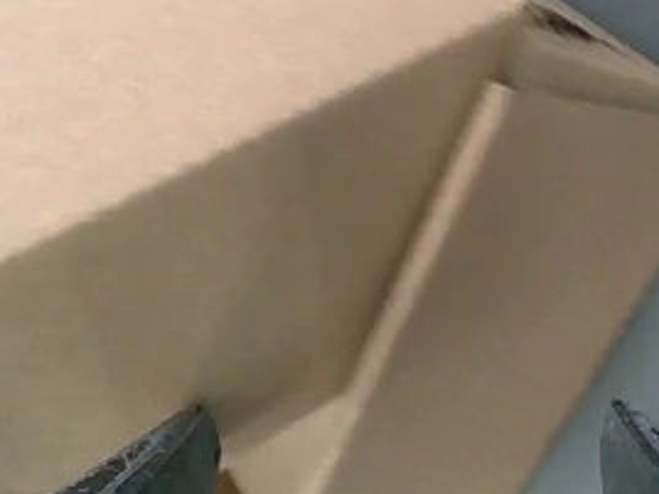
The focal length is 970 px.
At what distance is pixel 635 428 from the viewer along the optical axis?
0.130 meters

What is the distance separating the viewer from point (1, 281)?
0.119m

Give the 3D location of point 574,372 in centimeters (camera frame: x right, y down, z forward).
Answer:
(4.9, 2.5, 18.7)

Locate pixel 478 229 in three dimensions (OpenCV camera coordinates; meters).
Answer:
(0.023, -0.003, 0.146)

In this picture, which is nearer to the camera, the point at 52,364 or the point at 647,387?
the point at 52,364

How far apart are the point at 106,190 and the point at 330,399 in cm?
5.9

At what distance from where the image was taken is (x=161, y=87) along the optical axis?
0.133 m

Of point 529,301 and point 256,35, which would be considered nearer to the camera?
point 256,35

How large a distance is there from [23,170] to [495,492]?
0.122 meters

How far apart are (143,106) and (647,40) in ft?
0.345

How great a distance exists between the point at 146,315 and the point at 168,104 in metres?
0.028

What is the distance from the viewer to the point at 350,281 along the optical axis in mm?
147

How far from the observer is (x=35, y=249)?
118mm

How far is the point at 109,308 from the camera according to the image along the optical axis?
0.129 metres

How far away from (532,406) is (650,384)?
2.3 centimetres

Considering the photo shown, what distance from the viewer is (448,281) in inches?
5.92

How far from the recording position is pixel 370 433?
0.541 feet

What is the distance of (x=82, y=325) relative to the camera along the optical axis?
12.8 centimetres

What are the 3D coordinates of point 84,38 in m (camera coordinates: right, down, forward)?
(-0.035, -0.030, 0.144)

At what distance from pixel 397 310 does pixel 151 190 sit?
47 millimetres
